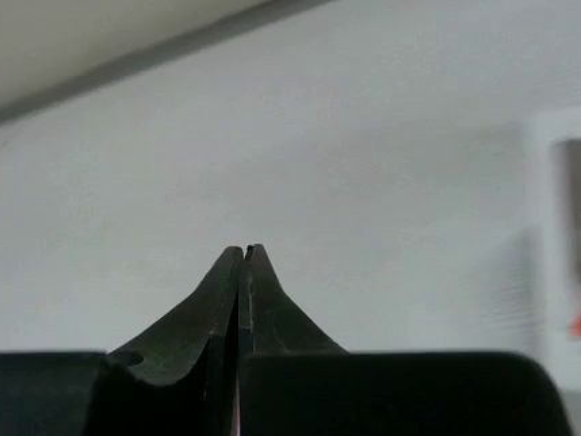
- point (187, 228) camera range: 17.2 inches
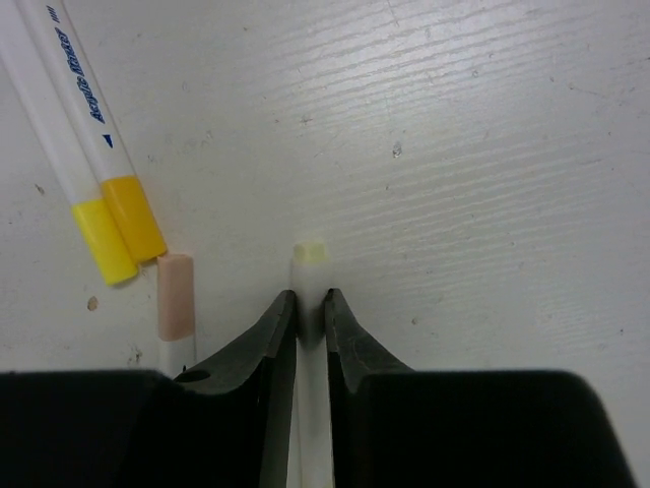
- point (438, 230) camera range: 5.8 inches
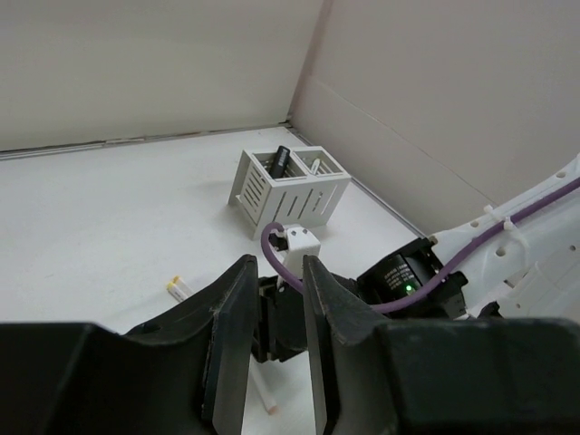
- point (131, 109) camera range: 29.0 inches
